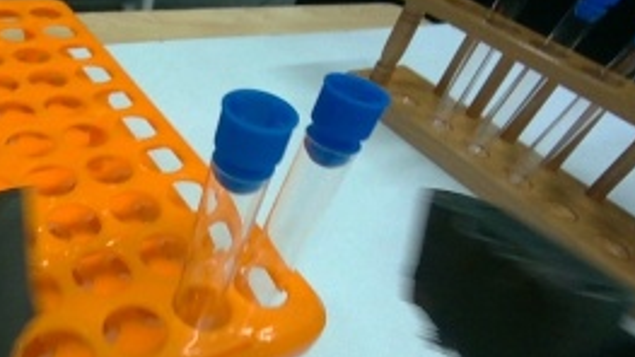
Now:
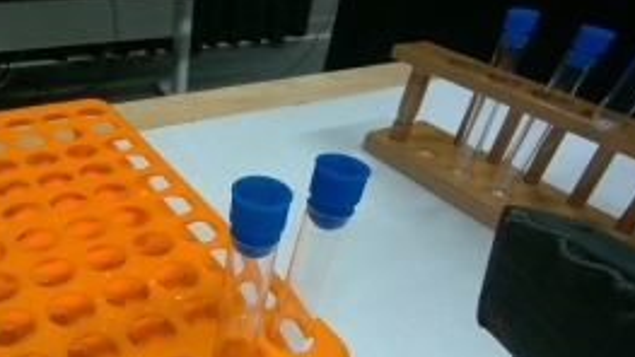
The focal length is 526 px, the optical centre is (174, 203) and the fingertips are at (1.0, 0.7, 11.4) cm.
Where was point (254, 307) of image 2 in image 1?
[226, 252]
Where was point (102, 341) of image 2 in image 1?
[41, 278]
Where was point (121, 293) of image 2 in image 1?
[68, 223]
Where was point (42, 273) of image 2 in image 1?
out of view
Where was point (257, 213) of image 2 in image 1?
[251, 136]
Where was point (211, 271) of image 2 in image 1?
[175, 206]
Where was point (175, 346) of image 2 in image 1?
[127, 290]
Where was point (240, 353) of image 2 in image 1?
[204, 303]
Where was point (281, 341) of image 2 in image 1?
[249, 293]
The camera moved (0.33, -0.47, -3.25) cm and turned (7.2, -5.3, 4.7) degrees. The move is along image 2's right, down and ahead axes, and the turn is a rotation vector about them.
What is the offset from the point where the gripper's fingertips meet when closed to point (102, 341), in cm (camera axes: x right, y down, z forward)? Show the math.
Same point in image 1: (41, 278)
Lens distortion: small
Without the rotation = (41, 278) rotated by (-7.2, 5.3, -4.7) degrees = (98, 354)
Parallax in y = 354 - 341 = 13 px
Pixels from centre = 354 - 203 = 151 px
Depth = (focal length × move down - pixels from centre × move ahead) / parallax = (526 × (-0.47) - 151 × (-3.25)) / 13 = (-247.22 - (-490.75)) / 13 = 243.53 / 13 = 18.7 cm
Right of the camera = (x - centre x) × depth / focal length = (102 - 174) × 18.7 / 526 = -2.6 cm
Down from the camera = (y - centre y) × depth / focal length = (341 - 203) × 18.7 / 526 = 4.9 cm
From the fingertips = (right, down, depth) - fingertips = (-2.6, 4.9, 18.7) - (1.0, 0.7, 11.4) = (-3.6, 4.2, 7.3) cm
Between the fingers? no
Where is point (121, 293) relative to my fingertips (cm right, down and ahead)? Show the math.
Same point in image 1: (68, 223)
Lens distortion: small
Without the rotation = (68, 223) rotated by (-7.2, 5.3, -4.7) degrees = (121, 296)
Parallax in y = 296 - 293 = 3 px, too small to triangulate
Depth by eye ≈ 20.9 cm
Right of the camera = (x - centre x) × depth / focal length = (121 - 174) × 20.9 / 526 = -2.1 cm
Down from the camera = (y - centre y) × depth / focal length = (293 - 203) × 20.9 / 526 = 3.6 cm
From the fingertips = (right, down, depth) - fingertips = (-2.1, 3.6, 20.9) - (1.0, 0.7, 11.4) = (-3.1, 2.9, 9.5) cm
Between the fingers? no
